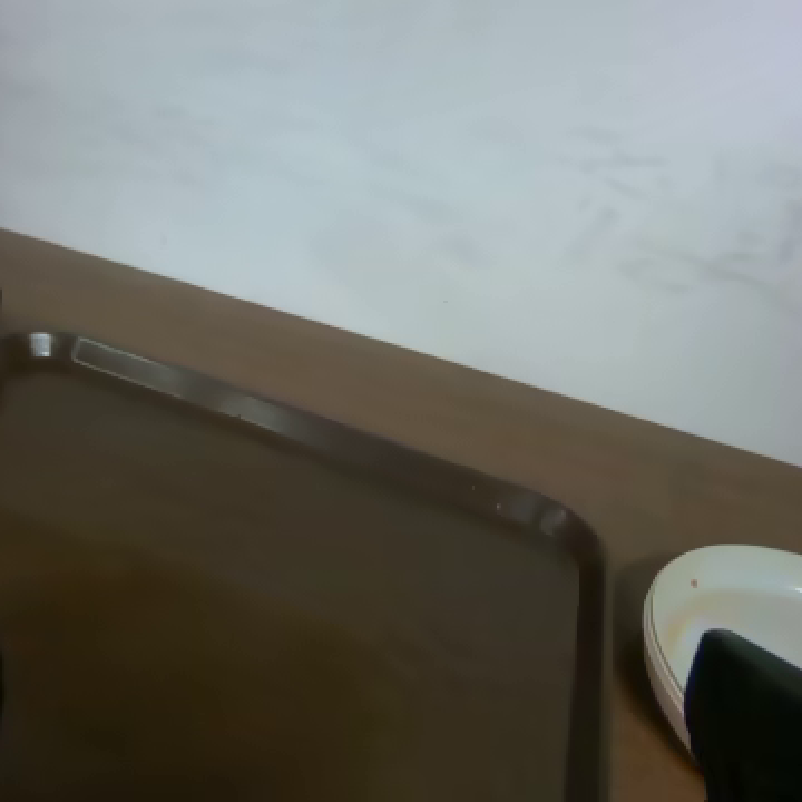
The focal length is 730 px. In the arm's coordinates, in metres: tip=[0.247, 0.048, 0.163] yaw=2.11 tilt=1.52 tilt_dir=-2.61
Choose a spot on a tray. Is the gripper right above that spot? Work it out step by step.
Tray: at (192, 582)
Going straight down, the gripper lands: below the picture
Offset right in the picture ≈ -0.042 m
Offset up in the picture ≈ 0.197 m
Picture right, in the arm's axes = (cos(yaw), sin(yaw)) = (cos(2.11), sin(2.11)) = (-0.513, 0.858)
Picture up, in the arm's axes = (-sin(yaw), cos(yaw)) = (-0.858, -0.513)
Move = offset right · picture right + offset up · picture up = -0.042 · (-0.513, 0.858) + 0.197 · (-0.858, -0.513) = (-0.147, -0.137) m
New position = tip + move = (0.247, 0.048) + (-0.147, -0.137) = (0.100, -0.089) m
Length of the move = √((-0.147)² + (-0.137)²) = 0.201 m
Lined up (within 0.02 m)? 0.201 ≥ 0.02, so no
